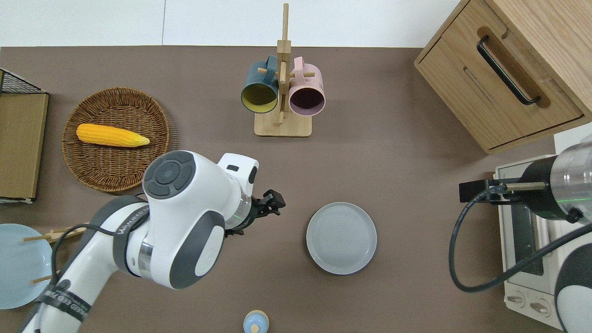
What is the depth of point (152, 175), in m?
0.394
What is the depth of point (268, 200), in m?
0.618
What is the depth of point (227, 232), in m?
0.664
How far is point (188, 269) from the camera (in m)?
0.397
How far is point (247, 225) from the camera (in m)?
0.584
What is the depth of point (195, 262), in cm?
40.0
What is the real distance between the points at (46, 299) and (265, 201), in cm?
34.7
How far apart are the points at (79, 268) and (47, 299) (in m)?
0.043
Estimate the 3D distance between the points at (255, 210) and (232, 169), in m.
0.092
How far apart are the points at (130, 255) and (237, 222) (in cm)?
16.6
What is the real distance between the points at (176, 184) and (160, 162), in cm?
4.3
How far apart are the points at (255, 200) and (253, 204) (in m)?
0.017
